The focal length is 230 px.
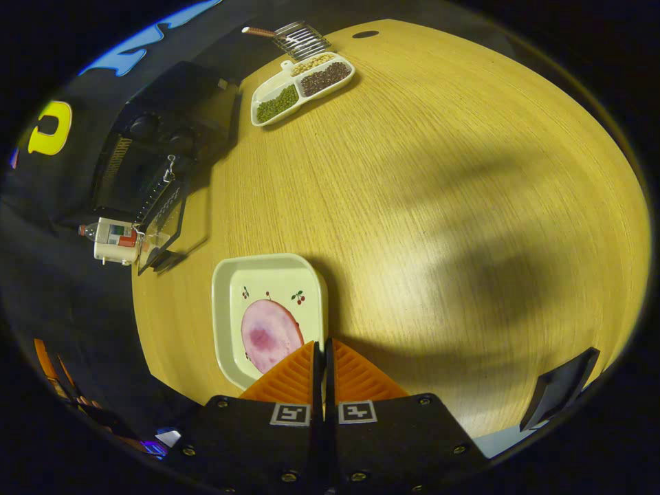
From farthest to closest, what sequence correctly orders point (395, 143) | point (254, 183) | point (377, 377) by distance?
point (254, 183)
point (395, 143)
point (377, 377)

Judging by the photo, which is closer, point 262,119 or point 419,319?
point 419,319

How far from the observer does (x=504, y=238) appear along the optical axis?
9.9 cm

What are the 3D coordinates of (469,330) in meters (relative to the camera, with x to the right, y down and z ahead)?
(0.084, 0.055, 0.102)

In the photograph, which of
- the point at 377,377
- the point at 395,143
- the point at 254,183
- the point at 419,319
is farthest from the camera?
the point at 254,183

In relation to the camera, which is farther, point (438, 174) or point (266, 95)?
point (266, 95)

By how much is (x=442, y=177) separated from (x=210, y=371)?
36.6 centimetres

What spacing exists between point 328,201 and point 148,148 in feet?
0.911

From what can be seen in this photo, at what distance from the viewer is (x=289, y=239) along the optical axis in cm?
18.0

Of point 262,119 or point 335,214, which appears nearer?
point 335,214

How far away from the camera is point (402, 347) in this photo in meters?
0.121

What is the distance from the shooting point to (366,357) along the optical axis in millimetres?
132

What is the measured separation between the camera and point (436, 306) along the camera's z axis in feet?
0.381

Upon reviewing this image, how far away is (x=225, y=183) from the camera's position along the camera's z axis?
0.254 m

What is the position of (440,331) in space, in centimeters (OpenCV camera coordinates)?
(6.8, 5.7, 11.2)

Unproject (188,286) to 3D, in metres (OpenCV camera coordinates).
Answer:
(-0.209, 0.065, 0.272)

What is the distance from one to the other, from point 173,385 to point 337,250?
1.823 ft

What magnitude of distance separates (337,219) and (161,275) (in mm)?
410

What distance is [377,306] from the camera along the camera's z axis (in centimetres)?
13.5

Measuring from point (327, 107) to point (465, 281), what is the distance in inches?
8.53

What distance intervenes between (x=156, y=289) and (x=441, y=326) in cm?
51.9

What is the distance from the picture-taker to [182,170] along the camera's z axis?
252 millimetres

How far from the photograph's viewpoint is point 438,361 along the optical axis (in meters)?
0.107
